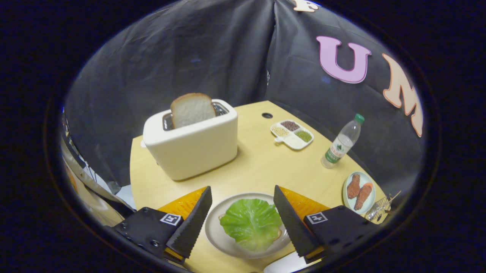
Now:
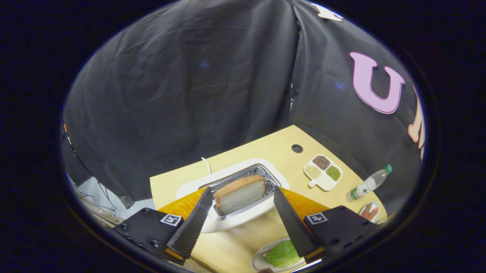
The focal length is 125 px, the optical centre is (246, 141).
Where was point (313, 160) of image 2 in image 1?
[281, 123]
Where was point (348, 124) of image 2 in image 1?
[318, 96]
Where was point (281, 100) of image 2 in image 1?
[257, 80]
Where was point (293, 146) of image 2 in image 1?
[263, 114]
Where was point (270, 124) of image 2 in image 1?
[247, 100]
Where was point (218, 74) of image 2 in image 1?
[201, 58]
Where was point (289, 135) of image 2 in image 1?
[262, 106]
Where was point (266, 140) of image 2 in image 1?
[239, 110]
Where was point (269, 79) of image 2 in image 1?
[244, 63]
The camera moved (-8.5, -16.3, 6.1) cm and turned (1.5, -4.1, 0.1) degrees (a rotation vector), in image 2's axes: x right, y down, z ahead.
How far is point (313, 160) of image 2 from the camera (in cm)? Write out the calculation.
Same point in image 1: (281, 123)
Lens distortion: too large to triangulate
Depth by eye ≈ 45.2 cm
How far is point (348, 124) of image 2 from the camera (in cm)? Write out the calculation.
Same point in image 1: (318, 96)
Lens distortion: too large to triangulate
Depth by eye ≈ 45.4 cm
